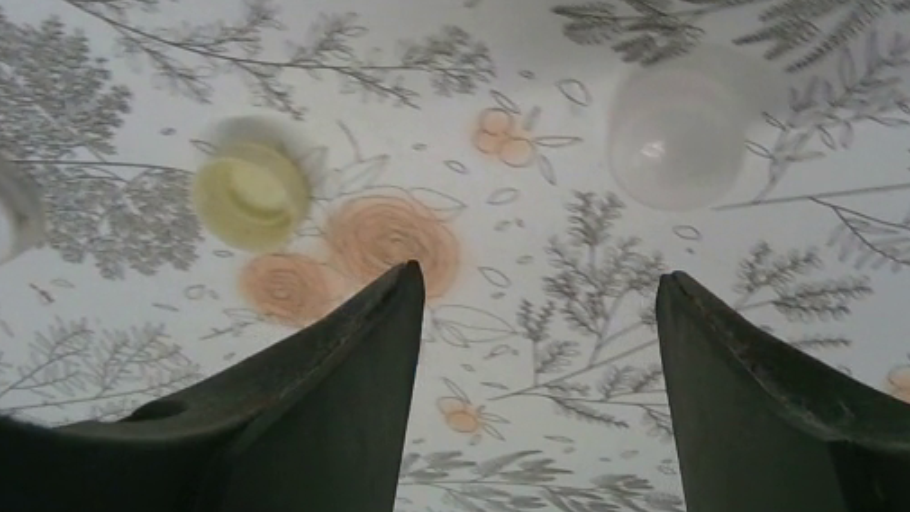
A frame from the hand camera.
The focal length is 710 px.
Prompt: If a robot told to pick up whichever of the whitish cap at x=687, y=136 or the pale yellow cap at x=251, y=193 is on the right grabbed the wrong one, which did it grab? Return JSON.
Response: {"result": "the pale yellow cap"}

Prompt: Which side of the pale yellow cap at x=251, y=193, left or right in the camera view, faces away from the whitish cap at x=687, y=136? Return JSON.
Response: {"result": "left"}

